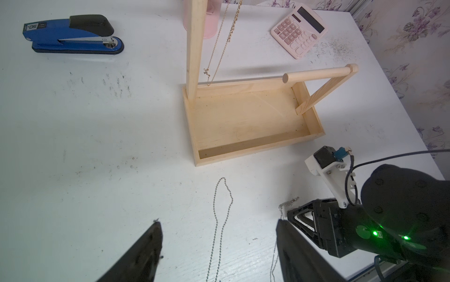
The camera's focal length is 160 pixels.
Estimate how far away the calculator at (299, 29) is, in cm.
47.6
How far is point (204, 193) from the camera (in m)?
0.301
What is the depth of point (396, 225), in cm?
15.5
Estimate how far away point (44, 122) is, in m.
0.277
